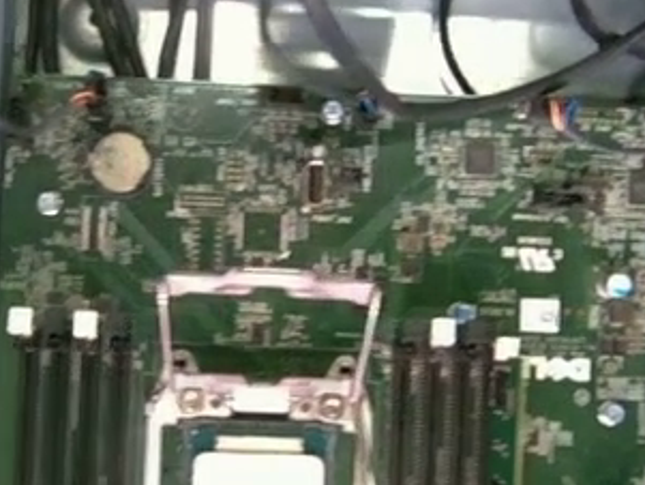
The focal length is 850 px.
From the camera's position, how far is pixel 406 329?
277 millimetres

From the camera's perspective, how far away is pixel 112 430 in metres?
0.276

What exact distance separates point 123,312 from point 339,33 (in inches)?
4.25

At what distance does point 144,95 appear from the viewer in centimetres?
29.1

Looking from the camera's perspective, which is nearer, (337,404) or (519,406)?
(519,406)

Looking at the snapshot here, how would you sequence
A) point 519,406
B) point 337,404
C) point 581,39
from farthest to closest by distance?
point 581,39
point 337,404
point 519,406

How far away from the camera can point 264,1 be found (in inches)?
11.86

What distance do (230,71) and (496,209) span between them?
106 millimetres

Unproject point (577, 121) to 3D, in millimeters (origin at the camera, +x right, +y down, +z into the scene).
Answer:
(88, -42, 303)

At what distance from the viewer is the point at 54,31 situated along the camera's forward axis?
0.997 feet

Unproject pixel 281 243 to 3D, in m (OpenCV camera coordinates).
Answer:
(-0.014, 0.001, 0.290)

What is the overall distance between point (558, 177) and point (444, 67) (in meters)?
0.056

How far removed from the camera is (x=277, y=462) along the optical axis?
10.80 inches

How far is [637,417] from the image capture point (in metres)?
0.296

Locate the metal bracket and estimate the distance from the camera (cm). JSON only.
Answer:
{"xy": [266, 280], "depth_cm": 28.5}

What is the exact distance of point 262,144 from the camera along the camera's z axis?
0.961ft

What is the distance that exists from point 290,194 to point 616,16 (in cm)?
14.0

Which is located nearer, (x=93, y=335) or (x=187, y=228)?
(x=93, y=335)
